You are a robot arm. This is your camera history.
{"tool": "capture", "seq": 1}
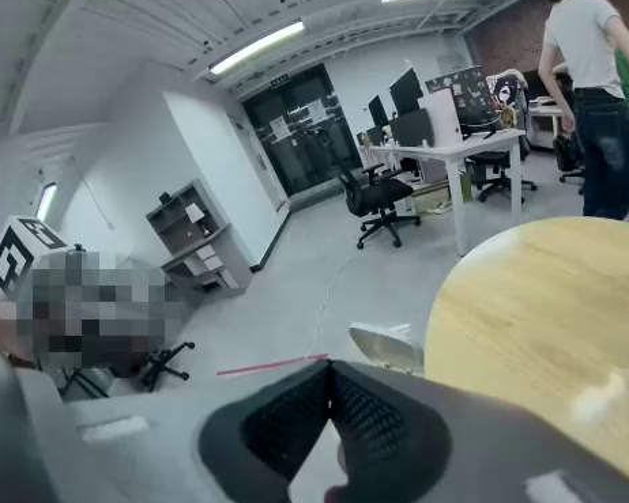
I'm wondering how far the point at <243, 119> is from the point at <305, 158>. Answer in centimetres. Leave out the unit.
147

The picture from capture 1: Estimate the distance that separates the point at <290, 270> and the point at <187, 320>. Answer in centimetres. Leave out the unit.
145

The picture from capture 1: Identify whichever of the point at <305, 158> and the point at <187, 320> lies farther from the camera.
point at <305, 158>

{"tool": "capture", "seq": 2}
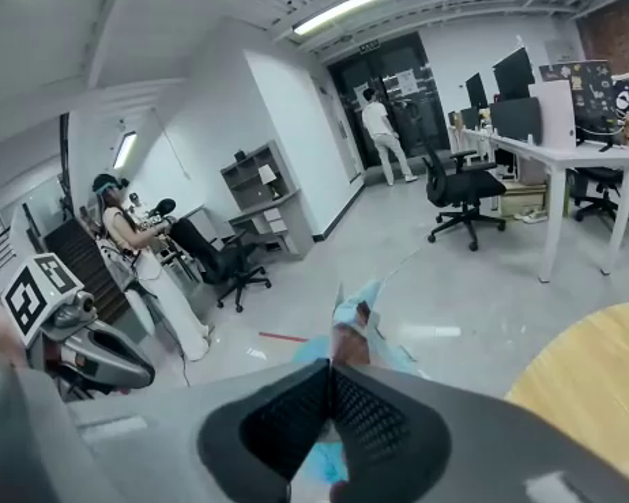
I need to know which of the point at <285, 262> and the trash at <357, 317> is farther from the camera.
point at <285, 262>

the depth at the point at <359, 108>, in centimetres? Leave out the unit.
353

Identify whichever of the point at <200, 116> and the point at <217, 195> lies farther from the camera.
point at <217, 195>

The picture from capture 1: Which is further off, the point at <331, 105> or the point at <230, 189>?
point at <331, 105>

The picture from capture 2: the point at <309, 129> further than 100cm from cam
yes

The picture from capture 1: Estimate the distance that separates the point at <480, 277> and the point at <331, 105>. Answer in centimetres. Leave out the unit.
449

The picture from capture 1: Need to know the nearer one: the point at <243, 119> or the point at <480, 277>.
point at <480, 277>

